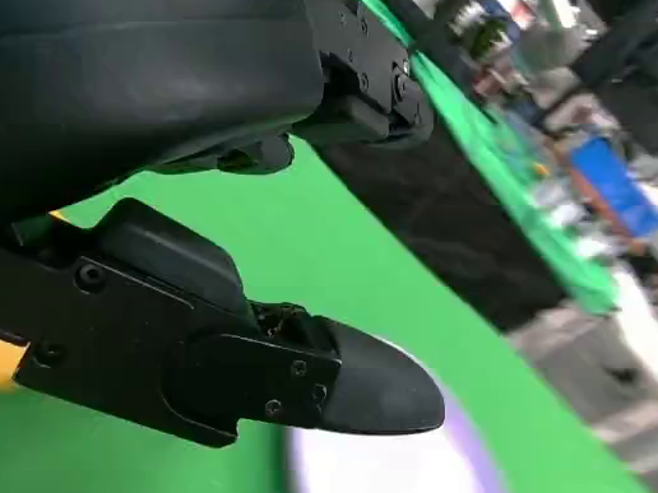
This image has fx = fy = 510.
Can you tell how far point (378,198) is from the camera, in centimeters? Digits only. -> 104.1
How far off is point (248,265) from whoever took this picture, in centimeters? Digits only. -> 35.7
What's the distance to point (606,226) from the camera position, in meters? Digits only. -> 1.123
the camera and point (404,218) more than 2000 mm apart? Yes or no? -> No.
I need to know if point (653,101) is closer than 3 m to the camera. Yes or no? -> Yes.
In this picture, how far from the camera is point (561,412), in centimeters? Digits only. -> 62.7
